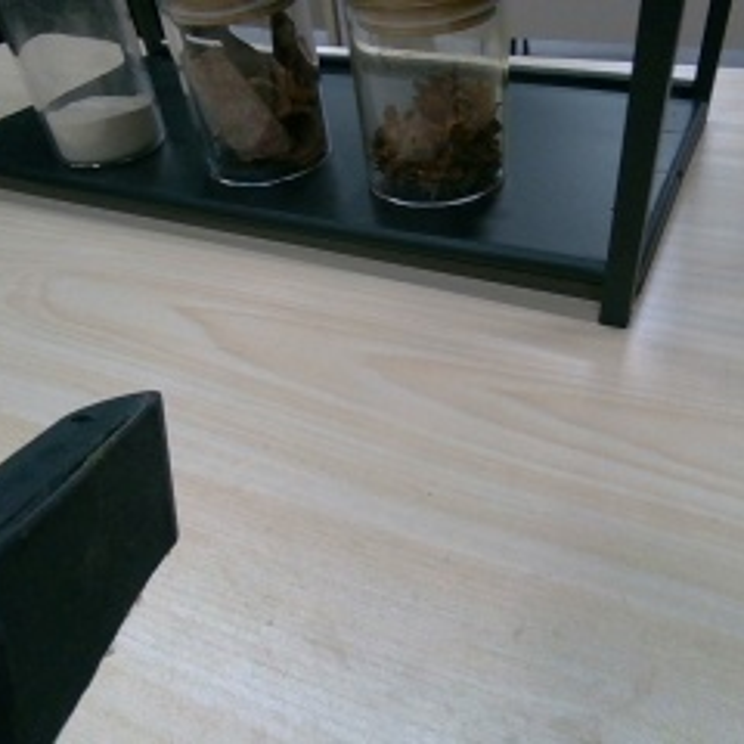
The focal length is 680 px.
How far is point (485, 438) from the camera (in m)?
0.201
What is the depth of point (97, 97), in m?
0.328
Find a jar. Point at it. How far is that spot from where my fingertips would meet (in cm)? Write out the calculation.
Where the fingertips would meet: at (467, 411), depth ≈ 11.2 cm
Jar: at (426, 41), depth ≈ 24.8 cm
Ahead = object depth − fingertip depth = 24.8 − 11.2 = 13.6 cm
Right of the fingertips ≈ -0.4 cm
Down from the fingertips ≈ -12.9 cm
Total distance = √(ahead² + right² + down²) = √(13.6² + (-0.4)² + (-12.9)²) = 18.7 cm
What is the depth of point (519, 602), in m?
0.161
